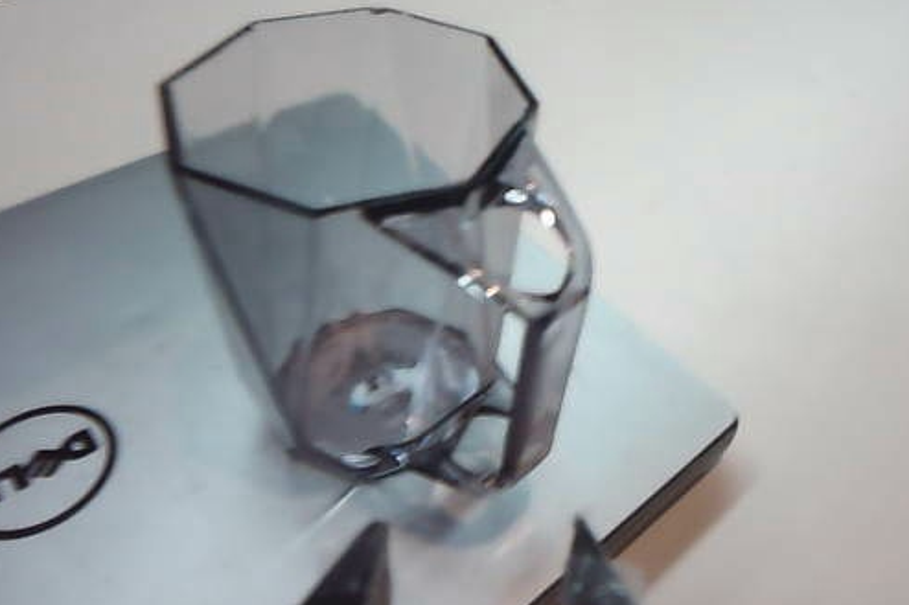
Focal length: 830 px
Tapping the cup at (376,241) on its left side as the camera sees it: will that move the cup at (376,241) away from the closed laptop at (126,381)?
Yes
Scanning the photo bottom row first and moving up, which gets encountered later, the closed laptop at (126,381) or the cup at (376,241)?
The cup
After the wrist spins the camera half a turn around its viewing axis, where would the cup at (376,241) be relative to the closed laptop at (126,381): left or right?
Left
Dragging both straight at the camera, does the cup at (376,241) reach it before the closed laptop at (126,381)?
Yes
